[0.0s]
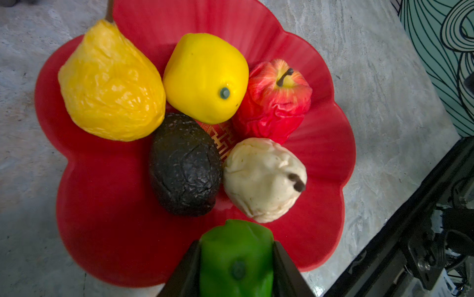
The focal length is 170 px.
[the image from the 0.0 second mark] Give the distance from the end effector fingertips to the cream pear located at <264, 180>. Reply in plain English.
About 4.1 cm.

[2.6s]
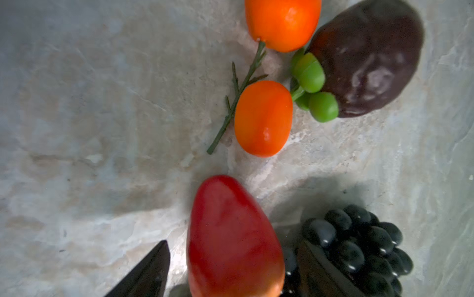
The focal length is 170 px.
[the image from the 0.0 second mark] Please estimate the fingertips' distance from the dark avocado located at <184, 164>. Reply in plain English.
approx 5.6 cm

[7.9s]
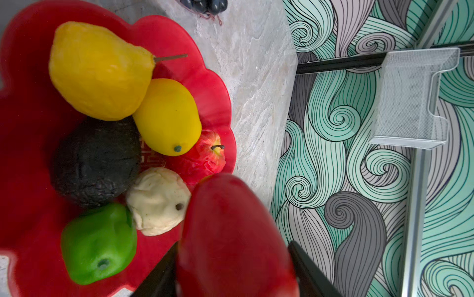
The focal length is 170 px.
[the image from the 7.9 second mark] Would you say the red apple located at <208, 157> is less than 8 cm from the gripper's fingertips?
No

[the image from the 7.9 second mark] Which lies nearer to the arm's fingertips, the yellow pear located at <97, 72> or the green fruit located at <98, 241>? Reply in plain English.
Nearer: the green fruit

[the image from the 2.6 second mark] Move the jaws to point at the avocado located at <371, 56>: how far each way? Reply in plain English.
It needs 6.9 cm to the right and 9.1 cm up.

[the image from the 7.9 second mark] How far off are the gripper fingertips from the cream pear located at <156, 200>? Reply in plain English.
About 8.7 cm.

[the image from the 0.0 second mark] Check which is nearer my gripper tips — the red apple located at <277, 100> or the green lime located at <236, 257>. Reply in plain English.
Go with the green lime.

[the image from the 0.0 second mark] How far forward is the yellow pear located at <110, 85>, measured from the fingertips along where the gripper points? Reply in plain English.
3.3 cm ahead.

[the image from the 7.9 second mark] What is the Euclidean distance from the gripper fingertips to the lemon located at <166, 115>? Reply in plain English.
11.2 cm, roughly.

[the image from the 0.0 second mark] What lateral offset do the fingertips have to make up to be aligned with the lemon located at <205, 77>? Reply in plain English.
1.7 cm to the left, roughly.

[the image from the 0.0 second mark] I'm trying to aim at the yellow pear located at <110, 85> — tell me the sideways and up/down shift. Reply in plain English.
6.4 cm to the left and 7.8 cm up to line up with the yellow pear located at <110, 85>.

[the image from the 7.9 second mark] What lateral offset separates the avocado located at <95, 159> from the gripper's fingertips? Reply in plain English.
Roughly 9.9 cm to the left for the avocado located at <95, 159>.

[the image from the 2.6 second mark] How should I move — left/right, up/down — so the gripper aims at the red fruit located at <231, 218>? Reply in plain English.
Jog 0.0 cm to the left and 1.4 cm up.

